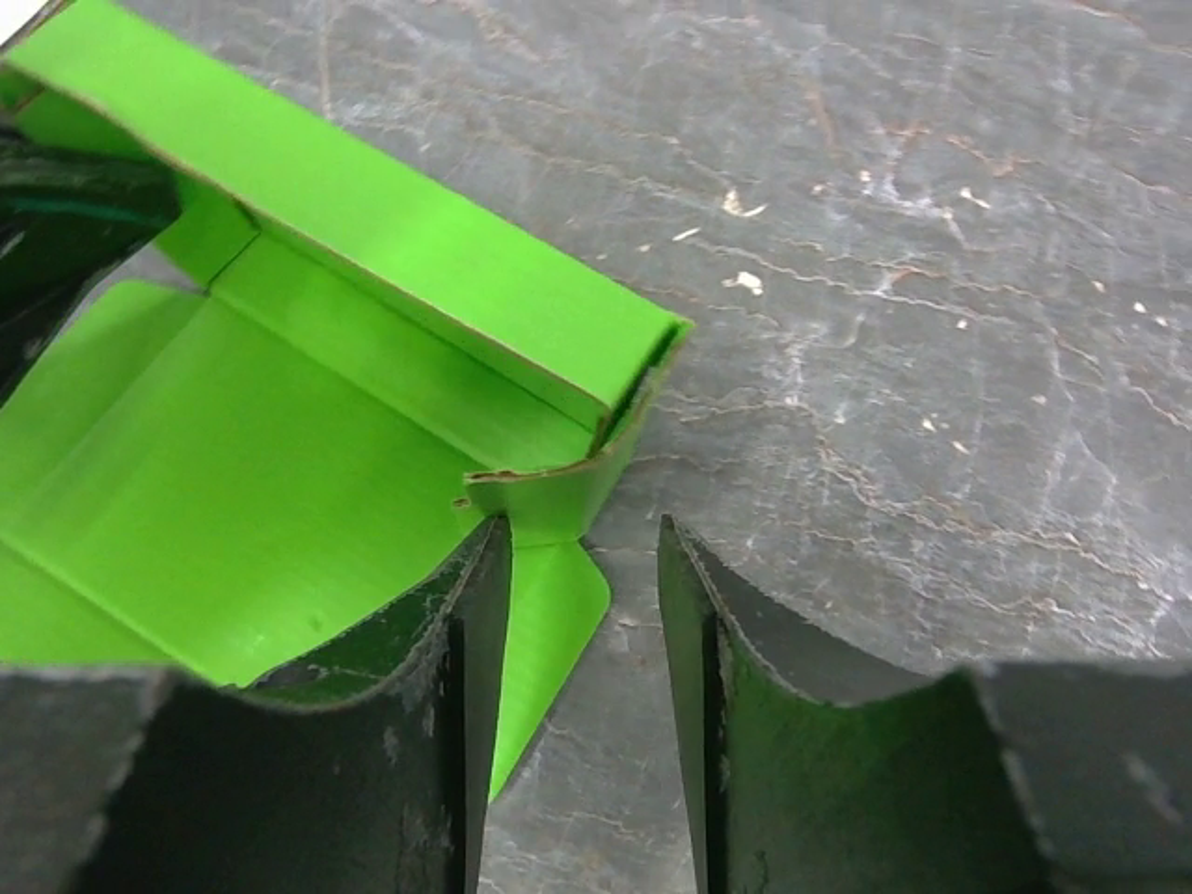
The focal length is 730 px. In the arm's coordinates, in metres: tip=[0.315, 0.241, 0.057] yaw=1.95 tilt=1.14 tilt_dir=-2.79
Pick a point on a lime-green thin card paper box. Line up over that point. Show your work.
Lime-green thin card paper box: pixel (243, 460)
Where the gripper would land: (575, 558)
Gap right in the image: about -0.087 m
Gap up in the image: about 0.026 m
Image right, in the arm's axes = (cos(yaw), sin(yaw)) = (cos(1.95), sin(1.95)) = (-0.370, 0.929)
Image up, in the arm's axes = (-sin(yaw), cos(yaw)) = (-0.929, -0.370)
Move = gap right * image right + gap up * image up = -0.087 * (-0.370, 0.929) + 0.026 * (-0.929, -0.370) = (0.008, -0.090) m
Target = tip + move = (0.315, 0.241) + (0.008, -0.090) = (0.323, 0.151) m
Distance to move = sqrt(0.008^2 + (-0.090)^2) = 0.090 m
Lined up already (within 0.02 m)? 0.090 >= 0.02, so no
